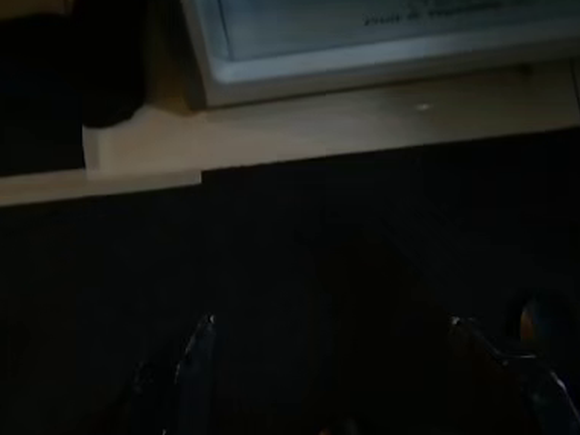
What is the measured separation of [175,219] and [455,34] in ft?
1.179

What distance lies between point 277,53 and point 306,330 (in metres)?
0.296

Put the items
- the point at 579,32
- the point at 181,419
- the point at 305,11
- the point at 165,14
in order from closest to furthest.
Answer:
the point at 181,419 → the point at 165,14 → the point at 305,11 → the point at 579,32

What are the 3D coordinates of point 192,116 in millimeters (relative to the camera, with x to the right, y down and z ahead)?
(-112, -116, 714)

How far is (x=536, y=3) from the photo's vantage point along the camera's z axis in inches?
24.48

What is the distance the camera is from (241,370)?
66.4cm

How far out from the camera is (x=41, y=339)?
26.22 inches

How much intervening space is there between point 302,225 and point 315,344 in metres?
0.134

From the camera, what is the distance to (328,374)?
66.5 centimetres

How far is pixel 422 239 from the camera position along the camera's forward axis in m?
0.697

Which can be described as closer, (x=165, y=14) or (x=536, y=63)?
(x=165, y=14)

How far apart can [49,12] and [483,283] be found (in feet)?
1.946

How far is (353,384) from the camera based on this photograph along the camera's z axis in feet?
2.178

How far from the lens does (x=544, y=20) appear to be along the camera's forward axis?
25.84 inches

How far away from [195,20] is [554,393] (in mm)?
482

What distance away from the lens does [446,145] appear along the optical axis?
0.719m

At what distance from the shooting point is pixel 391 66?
667 millimetres

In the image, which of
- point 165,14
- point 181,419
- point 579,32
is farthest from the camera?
point 579,32

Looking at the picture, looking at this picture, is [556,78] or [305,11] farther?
[556,78]

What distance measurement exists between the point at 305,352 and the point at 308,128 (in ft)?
0.835

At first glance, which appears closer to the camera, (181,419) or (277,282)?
(181,419)

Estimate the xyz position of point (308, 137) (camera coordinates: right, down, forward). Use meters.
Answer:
(0.021, -0.091, 0.714)

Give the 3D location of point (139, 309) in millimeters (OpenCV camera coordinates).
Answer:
(-167, 102, 674)
